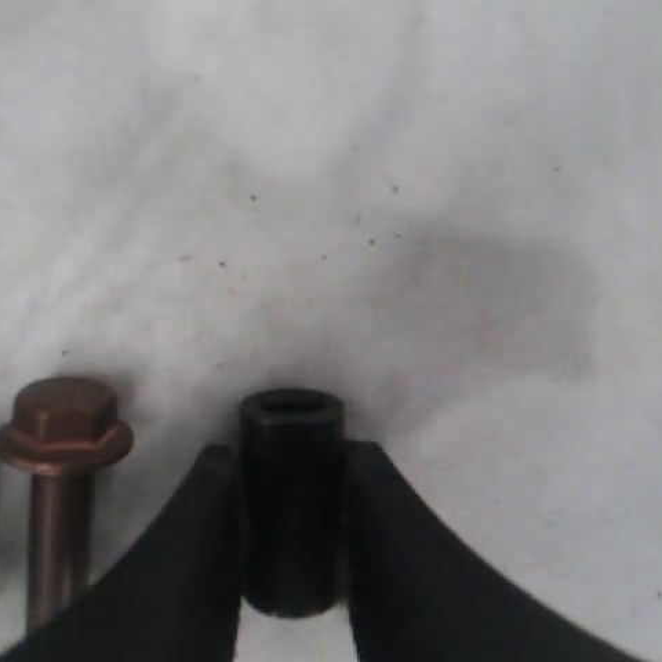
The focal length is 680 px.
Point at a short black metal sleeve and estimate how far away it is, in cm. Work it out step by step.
Location: (290, 538)
Endpoints: (293, 388), (293, 617)
Size in the image = 617 − 388 = 229 px
Physical size ≈ 3.8 cm
Distance from the camera = focal length × physical size ÷ size in the image = 680 × 3.8 ÷ 229 = 11.3 cm
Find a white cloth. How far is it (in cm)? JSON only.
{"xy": [393, 166], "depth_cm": 13.6}
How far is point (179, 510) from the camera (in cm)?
9.1
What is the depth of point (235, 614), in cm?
10.4
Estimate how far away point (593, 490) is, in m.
0.154
